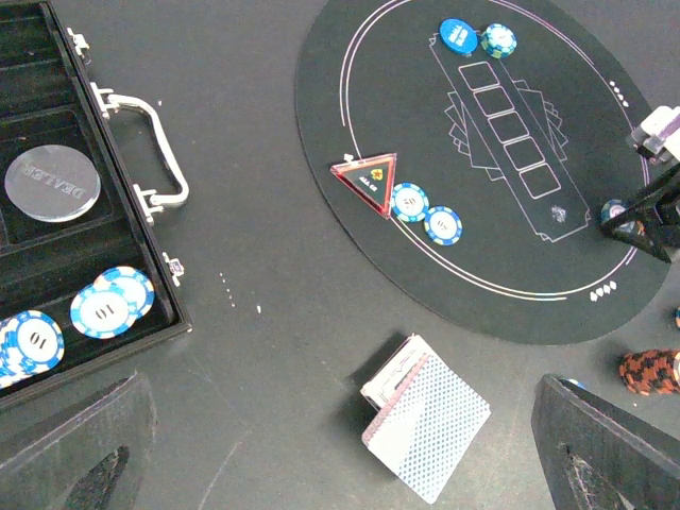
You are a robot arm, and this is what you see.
If you walked around to the far side and faced the camera, would the silver dealer disc be on your right or left relative to the card deck?
right
If a tracker's offset is estimated x minus true x (rightward positive), and it put the estimate on the card deck when the truth was the silver dealer disc, is the offset negative or positive?
positive
